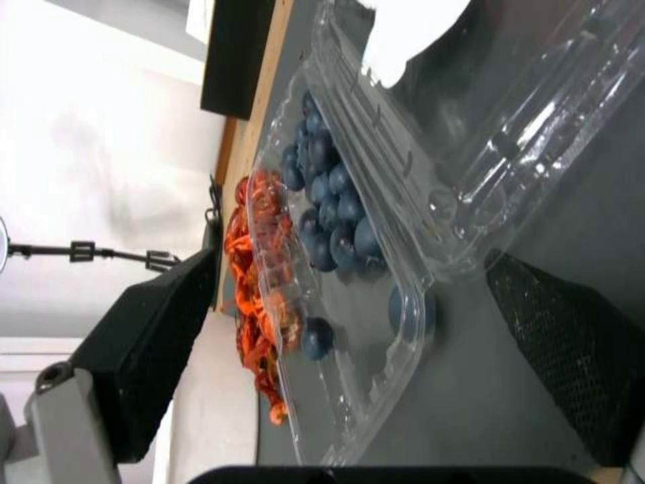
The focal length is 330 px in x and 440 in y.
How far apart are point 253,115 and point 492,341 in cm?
47.5

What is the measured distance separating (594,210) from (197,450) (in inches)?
12.48

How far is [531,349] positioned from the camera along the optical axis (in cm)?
9.6

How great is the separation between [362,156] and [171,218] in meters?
0.763

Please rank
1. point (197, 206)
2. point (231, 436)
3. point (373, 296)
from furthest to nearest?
1. point (197, 206)
2. point (231, 436)
3. point (373, 296)

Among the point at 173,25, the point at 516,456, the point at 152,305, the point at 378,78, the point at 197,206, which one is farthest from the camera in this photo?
the point at 197,206

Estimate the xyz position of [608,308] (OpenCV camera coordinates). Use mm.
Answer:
(69, 11, 80)

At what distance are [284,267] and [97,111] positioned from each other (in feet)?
1.859

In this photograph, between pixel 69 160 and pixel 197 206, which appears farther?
pixel 197 206

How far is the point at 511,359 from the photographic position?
113 millimetres

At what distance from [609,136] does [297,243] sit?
0.737 ft

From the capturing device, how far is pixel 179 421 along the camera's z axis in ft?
0.958

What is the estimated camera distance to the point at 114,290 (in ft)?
2.959

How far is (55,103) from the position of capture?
596mm

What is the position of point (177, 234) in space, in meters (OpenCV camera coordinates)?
(-0.383, -0.023, 0.846)

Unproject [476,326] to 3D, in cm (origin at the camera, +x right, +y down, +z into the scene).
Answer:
(5.8, 2.3, 12.7)

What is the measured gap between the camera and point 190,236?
33.73 inches

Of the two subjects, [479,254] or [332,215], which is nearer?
[479,254]

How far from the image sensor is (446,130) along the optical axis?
14.9 centimetres

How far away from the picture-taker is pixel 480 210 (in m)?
0.128

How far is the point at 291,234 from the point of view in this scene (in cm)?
29.4

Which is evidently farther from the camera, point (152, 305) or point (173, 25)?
point (173, 25)
